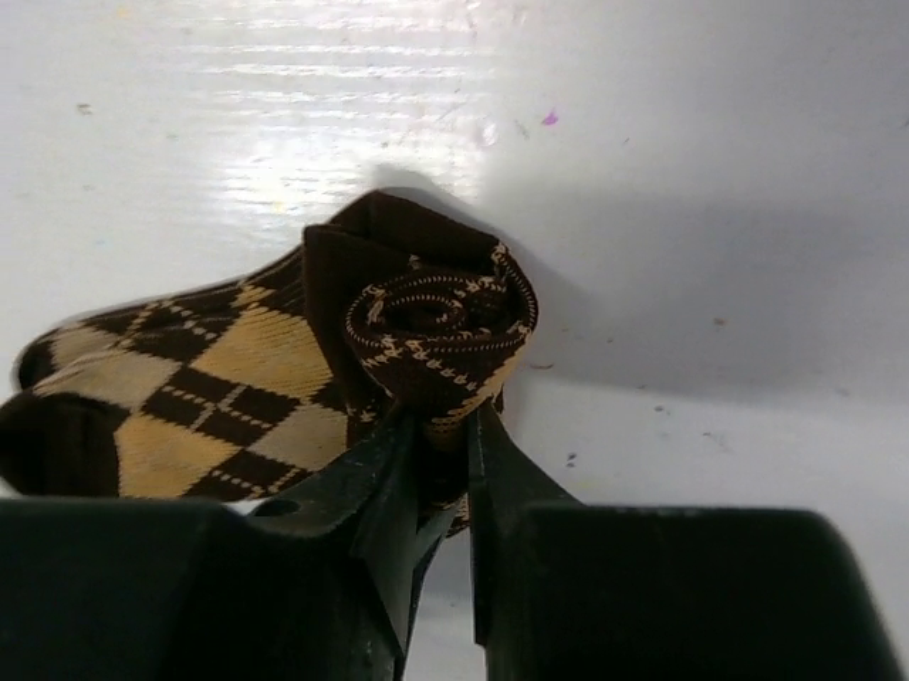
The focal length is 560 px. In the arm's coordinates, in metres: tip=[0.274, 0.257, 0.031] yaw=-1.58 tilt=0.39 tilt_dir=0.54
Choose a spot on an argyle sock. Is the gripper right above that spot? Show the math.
Argyle sock: pixel (225, 390)
Going straight down, the gripper lands at: (446, 406)
Gap right in the image ≈ -0.071 m
Gap up in the image ≈ -0.010 m (measured in the arm's xy plane; from this camera angle, the point appears above the landing spot)
Image right, in the arm's axes = (cos(yaw), sin(yaw)) = (cos(-1.58), sin(-1.58)) = (-0.009, -1.000)
Image up, in the arm's axes = (-sin(yaw), cos(yaw)) = (1.000, -0.009)
Move = gap right × image right + gap up × image up = -0.071 × (-0.009, -1.000) + (-0.010) × (1.000, -0.009) = (-0.009, 0.071) m
Target = tip + move = (0.274, 0.257) + (-0.009, 0.071) = (0.265, 0.328) m
Length of the move = √((-0.009)² + 0.071²) = 0.072 m
Lined up (within 0.02 m)? 0.072 ≥ 0.02, so no
